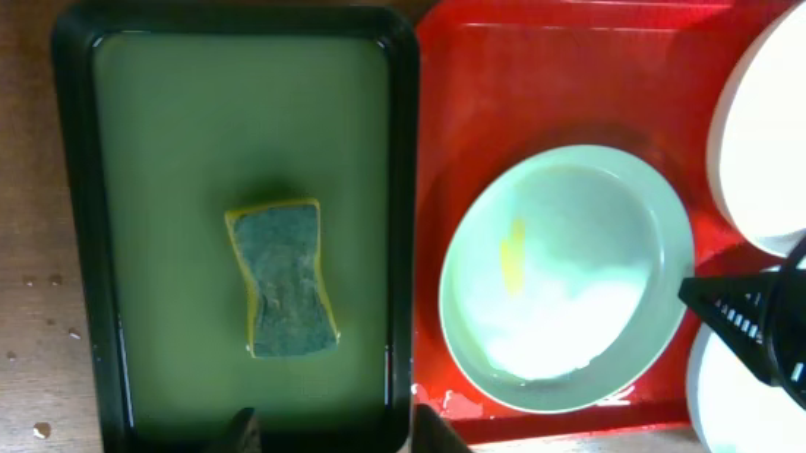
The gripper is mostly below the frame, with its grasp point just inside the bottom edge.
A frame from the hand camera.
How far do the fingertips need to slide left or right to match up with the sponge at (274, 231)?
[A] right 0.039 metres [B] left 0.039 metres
[B] left 0.039 metres
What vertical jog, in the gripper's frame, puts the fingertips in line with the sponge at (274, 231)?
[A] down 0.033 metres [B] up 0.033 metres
[A] down 0.033 metres
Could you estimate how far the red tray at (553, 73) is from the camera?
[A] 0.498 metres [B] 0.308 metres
[B] 0.308 metres
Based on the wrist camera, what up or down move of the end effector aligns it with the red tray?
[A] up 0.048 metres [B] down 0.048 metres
[A] up 0.048 metres
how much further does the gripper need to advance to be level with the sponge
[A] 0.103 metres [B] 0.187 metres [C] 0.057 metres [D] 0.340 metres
[B] 0.187 metres
